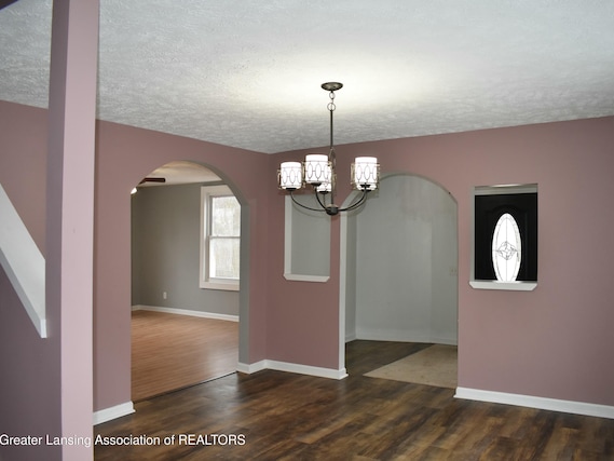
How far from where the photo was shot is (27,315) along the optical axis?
2252 millimetres

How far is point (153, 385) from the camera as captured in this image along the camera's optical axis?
17.5ft

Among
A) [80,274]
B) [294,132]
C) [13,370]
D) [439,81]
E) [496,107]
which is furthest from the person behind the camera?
[294,132]

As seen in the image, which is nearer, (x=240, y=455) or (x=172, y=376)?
(x=240, y=455)

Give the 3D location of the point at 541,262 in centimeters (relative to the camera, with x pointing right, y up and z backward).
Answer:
(200, -28, -464)

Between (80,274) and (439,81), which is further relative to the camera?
(439,81)

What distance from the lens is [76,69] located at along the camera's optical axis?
1935 mm

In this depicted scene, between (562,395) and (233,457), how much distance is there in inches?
109

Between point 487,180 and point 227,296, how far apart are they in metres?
5.68

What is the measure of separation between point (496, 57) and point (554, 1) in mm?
713

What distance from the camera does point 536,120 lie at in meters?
4.51

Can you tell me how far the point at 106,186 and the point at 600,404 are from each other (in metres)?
4.38

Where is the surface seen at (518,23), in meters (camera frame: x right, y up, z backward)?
(0.95, 0.93, -2.44)

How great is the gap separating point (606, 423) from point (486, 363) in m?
1.02

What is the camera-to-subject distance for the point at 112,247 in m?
4.50

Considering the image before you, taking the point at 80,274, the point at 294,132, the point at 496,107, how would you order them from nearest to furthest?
the point at 80,274 → the point at 496,107 → the point at 294,132

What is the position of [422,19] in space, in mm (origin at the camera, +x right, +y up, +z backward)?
(516, 940, -2424)

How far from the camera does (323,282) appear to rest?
575 cm

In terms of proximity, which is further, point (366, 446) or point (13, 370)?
point (366, 446)

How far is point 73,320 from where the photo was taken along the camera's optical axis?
1.96m

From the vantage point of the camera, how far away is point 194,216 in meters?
9.96

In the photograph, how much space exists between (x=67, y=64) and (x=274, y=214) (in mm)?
4234

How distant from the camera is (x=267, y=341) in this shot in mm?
6097
